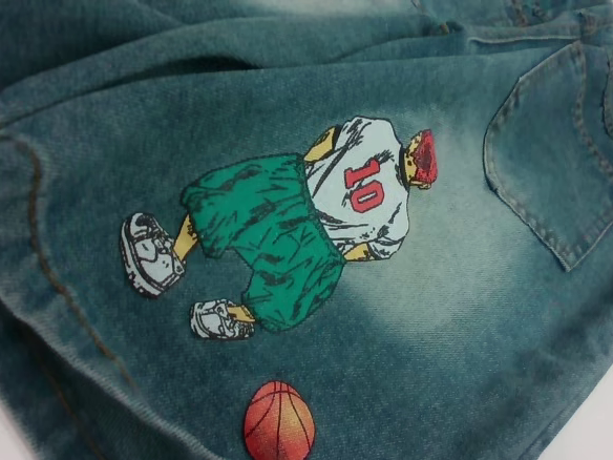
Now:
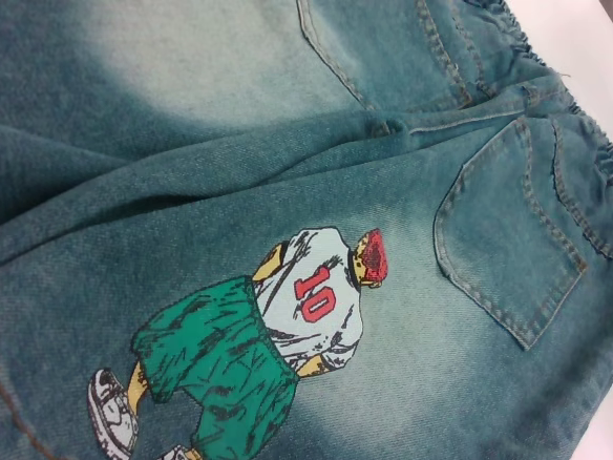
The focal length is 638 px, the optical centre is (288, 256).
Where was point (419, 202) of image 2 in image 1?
[473, 109]
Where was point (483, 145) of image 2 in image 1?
[539, 62]
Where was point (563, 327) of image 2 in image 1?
[604, 255]
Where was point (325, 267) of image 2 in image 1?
[376, 160]
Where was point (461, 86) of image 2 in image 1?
[517, 8]
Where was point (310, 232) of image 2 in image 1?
[363, 121]
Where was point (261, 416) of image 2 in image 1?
[308, 288]
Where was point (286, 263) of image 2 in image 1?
[337, 148]
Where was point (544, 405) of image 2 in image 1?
[581, 324]
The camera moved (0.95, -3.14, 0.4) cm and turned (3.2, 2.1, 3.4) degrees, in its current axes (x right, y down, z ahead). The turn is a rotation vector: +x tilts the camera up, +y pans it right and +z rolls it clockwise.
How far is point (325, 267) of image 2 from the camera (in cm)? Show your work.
In image 1: (376, 160)
Lens distortion: small
With the camera's turn undone = (376, 160) rotated by (-3.2, -2.1, -3.4) degrees = (347, 192)
Parallax in y = 192 − 267 = -75 px
Pixels from centre = 192 − 256 = -64 px
Depth = (focal length × move down − pixels from centre × move ahead) / parallax = (638 × (-3.14) − (-64) × 0.4) / (-75) = (-2003.32 − (-25.6)) / (-75) = -1977.72 / (-75) = 26.4 cm
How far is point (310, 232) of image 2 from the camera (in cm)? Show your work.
In image 1: (363, 121)
Lens distortion: small
With the camera's turn undone = (363, 121) rotated by (-3.2, -2.1, -3.4) degrees = (332, 155)
Parallax in y = 155 − 232 = -77 px
Pixels from centre = 155 − 256 = -101 px
Depth = (focal length × move down − pixels from centre × move ahead) / parallax = (638 × (-3.14) − (-101) × 0.4) / (-77) = (-2003.32 − (-40.4)) / (-77) = -1962.92 / (-77) = 25.5 cm
